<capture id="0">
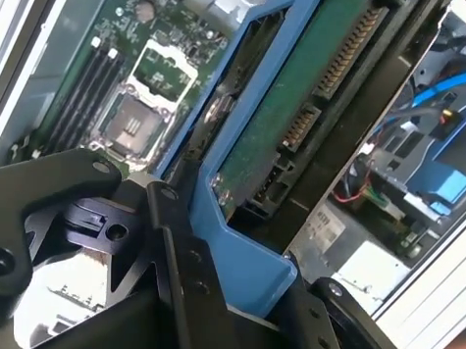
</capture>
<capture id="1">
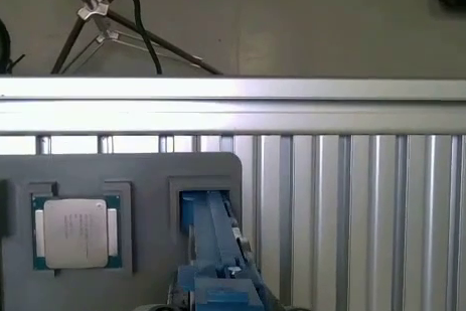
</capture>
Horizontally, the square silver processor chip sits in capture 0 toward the left.
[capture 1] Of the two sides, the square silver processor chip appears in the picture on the left.
